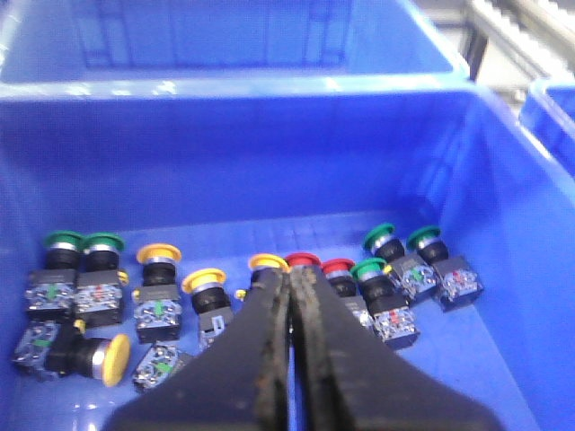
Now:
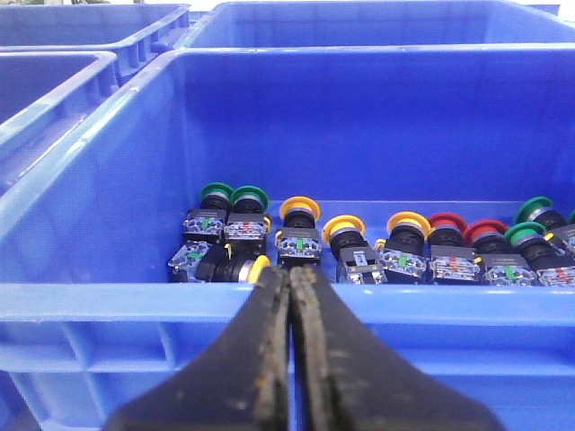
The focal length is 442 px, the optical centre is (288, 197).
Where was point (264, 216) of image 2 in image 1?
[119, 272]
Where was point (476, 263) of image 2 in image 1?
hidden
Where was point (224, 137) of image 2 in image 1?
[62, 182]
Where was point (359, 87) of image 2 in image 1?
[212, 129]
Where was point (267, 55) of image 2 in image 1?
[99, 102]
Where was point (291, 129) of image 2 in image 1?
[141, 169]
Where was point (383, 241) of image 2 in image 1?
[242, 292]
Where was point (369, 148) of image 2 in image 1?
[229, 180]
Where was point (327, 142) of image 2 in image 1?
[183, 178]
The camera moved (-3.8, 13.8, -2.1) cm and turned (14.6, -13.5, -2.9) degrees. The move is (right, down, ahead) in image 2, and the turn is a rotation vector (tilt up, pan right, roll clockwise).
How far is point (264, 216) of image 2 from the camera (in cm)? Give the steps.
Match in image 1: (119, 272)
Lens distortion: small
Corrected for the turn = (119, 272) rotated by (-14.6, 13.5, 2.9) degrees = (216, 381)
Parallax in y = 381 - 216 = 165 px
Pixels from centre = 381 - 197 = 184 px
Depth = (focal length × move down - pixels from centre × move ahead) / parallax = (442 × 13.8 - 184 × (-2.1)) / 165 = (6099.6 - (-386.4)) / 165 = 6486 / 165 = 39.3 cm
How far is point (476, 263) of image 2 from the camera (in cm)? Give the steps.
Match in image 1: hidden, so can't triangulate
Depth by eye ≈ 34.6 cm
